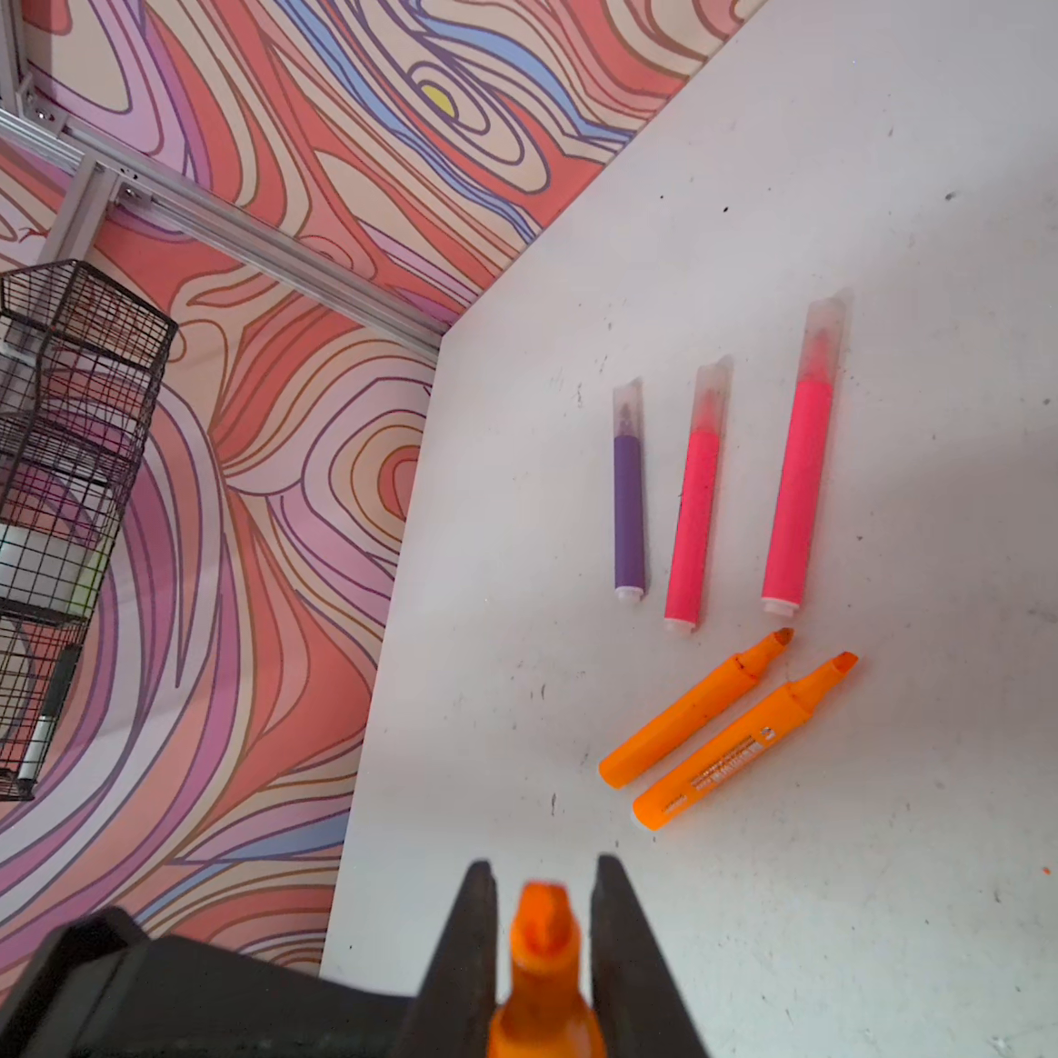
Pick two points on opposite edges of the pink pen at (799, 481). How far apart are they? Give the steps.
Real size ~ 13.8 cm
Edges: (779, 614), (828, 299)
Size in pixels = sqrt((828 - 779)**2 + (614 - 299)**2) = 319 px
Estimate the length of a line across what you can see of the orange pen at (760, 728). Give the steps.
Real size ~ 11.8 cm
Edges: (638, 818), (857, 657)
Size in pixels = sqrt((857 - 638)**2 + (818 - 657)**2) = 272 px
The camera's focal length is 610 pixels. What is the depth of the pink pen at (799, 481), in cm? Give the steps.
Depth = focal length * real size / size in pixels = 610 * 13.8 / 319 = 26.4 cm
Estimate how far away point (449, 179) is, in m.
0.601
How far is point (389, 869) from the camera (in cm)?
49.3
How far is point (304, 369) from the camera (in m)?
0.714
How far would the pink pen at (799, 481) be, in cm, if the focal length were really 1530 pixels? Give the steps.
Depth = focal length * real size / size in pixels = 1530 * 13.8 / 319 = 66.2 cm
